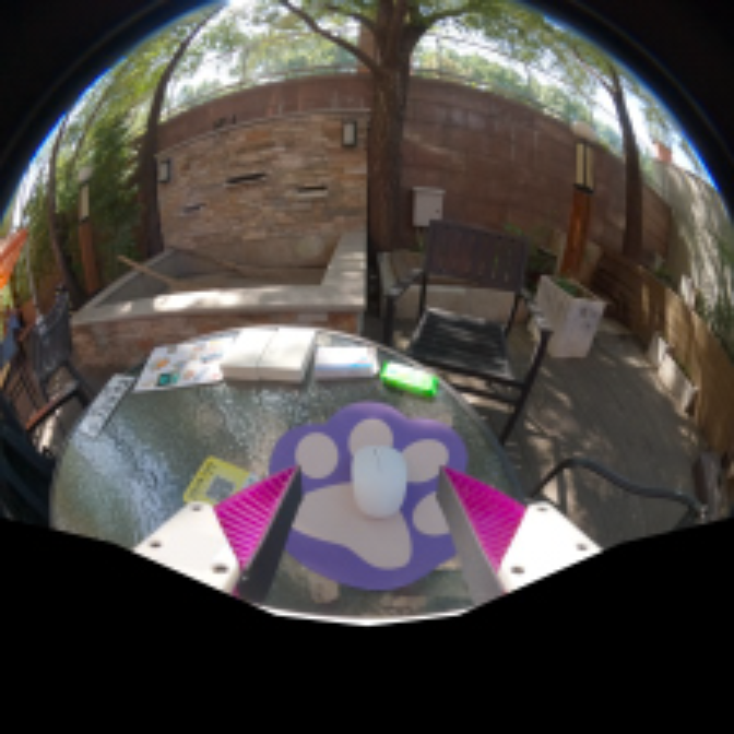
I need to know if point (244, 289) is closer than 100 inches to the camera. Yes
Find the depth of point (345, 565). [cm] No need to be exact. It's about 24 centimetres away.
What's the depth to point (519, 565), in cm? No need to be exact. The depth is 7 centimetres.
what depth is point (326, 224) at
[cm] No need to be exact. Roughly 276 centimetres.
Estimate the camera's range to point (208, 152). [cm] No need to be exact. Approximately 209 centimetres.
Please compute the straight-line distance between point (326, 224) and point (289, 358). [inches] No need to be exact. Looks like 108 inches.
